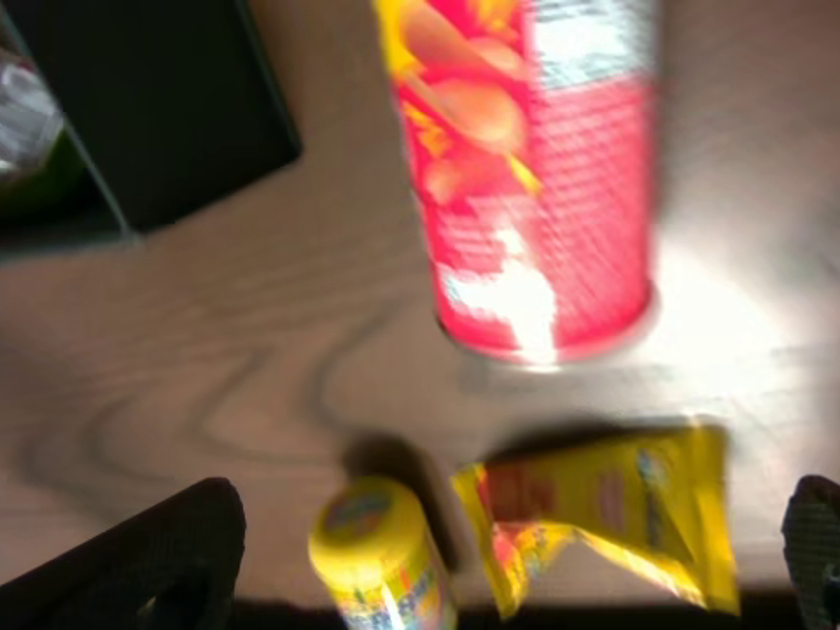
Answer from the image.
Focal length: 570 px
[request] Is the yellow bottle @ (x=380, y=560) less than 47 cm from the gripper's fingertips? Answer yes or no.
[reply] yes
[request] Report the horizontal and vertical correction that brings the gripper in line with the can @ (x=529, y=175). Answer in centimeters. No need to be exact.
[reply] right 0 cm; up 5 cm
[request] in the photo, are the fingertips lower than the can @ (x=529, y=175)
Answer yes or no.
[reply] yes
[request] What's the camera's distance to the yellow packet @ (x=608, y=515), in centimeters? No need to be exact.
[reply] 22 cm
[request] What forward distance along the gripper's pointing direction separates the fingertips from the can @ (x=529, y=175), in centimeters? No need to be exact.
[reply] 5 cm
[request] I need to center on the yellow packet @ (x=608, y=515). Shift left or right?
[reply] right
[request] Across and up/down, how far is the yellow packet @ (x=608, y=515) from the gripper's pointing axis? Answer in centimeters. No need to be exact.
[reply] right 4 cm; down 9 cm
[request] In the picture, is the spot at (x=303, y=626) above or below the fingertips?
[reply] below
